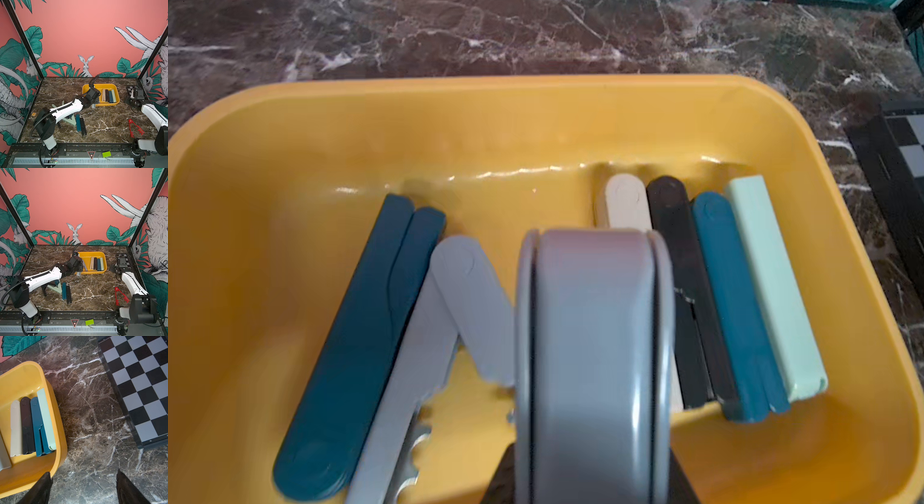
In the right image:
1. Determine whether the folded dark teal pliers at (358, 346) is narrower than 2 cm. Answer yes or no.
no
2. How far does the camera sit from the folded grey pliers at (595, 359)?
6.9 cm
